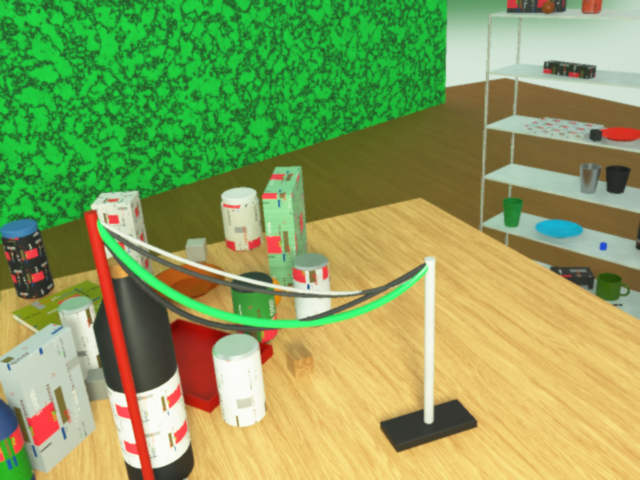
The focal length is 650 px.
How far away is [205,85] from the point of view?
4.143 m

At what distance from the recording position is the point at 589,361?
1.033 m

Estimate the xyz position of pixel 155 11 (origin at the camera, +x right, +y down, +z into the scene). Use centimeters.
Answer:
(-95.9, -133.2, 378.1)

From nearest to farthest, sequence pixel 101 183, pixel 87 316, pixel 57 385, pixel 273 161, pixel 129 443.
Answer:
pixel 129 443 → pixel 57 385 → pixel 87 316 → pixel 101 183 → pixel 273 161

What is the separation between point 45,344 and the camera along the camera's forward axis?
848 mm

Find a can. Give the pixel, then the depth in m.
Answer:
(311, 278), 1.131 m

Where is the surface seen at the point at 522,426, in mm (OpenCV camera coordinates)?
(282, 260, 905)

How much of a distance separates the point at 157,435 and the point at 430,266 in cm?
39.7

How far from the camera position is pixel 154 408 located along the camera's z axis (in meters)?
0.786

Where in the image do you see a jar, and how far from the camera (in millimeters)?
[27, 259], 1305 millimeters

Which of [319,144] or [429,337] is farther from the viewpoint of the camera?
[319,144]

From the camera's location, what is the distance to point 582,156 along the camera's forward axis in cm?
426.9

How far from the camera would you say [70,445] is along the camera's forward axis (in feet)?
2.988

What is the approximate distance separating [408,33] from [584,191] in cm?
328.7

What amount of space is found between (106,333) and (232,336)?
22.9 centimetres

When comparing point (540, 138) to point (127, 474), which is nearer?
point (127, 474)

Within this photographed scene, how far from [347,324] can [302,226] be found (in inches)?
11.88

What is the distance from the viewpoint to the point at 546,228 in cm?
270.1

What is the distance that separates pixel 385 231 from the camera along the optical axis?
1.554 meters
